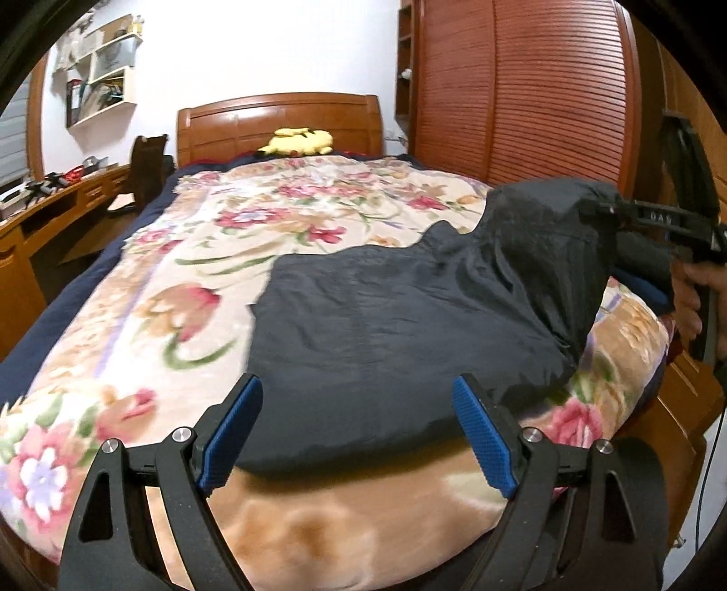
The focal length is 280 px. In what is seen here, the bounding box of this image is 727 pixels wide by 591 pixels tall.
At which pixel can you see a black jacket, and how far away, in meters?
(400, 328), 0.251 meters

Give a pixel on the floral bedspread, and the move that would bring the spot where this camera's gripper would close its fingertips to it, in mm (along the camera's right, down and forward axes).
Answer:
[282, 227], offset (-168, -213, 477)

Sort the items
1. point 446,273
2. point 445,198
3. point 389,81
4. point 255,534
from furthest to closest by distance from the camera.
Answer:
1. point 389,81
2. point 445,198
3. point 446,273
4. point 255,534

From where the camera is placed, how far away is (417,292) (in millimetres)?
307

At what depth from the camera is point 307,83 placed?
1.45 metres

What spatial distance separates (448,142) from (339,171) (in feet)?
2.05

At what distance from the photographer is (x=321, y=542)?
12.9 centimetres

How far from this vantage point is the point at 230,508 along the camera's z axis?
0.450 ft

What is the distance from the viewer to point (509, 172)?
96.2cm

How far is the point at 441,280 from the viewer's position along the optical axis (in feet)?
1.08

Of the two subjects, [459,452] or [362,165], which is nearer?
[459,452]

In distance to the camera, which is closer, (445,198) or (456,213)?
(456,213)

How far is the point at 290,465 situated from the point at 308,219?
606 mm

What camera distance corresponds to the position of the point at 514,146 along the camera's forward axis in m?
0.89

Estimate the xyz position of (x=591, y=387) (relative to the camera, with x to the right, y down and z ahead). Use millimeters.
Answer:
(262, 91, 221)

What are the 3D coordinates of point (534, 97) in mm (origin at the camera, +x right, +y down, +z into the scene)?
(686, -802, 687)

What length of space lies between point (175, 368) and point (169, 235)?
1.726 ft

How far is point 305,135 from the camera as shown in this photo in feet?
4.77

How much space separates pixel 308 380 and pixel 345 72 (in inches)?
83.27
